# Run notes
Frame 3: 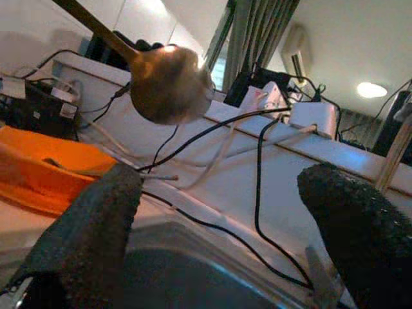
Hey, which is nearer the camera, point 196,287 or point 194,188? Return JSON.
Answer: {"result": "point 196,287"}
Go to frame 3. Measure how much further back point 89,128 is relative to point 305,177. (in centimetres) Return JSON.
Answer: {"result_cm": 55.9}
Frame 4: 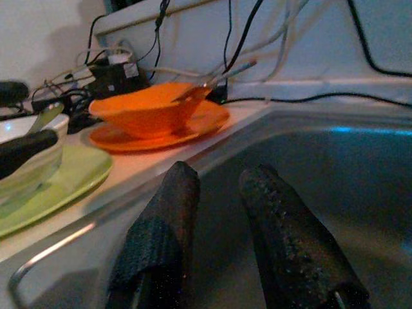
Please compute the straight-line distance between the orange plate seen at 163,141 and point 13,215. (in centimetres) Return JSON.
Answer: {"result_cm": 18.6}
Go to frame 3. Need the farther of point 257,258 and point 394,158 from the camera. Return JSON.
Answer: {"result": "point 257,258"}
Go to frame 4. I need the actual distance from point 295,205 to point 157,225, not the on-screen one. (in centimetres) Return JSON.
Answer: {"result_cm": 3.8}
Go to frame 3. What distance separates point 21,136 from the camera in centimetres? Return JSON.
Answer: {"result_cm": 37.9}
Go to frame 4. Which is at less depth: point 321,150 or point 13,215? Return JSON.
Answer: {"result": "point 13,215"}
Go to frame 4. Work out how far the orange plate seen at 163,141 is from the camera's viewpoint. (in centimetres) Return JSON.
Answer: {"result_cm": 35.9}
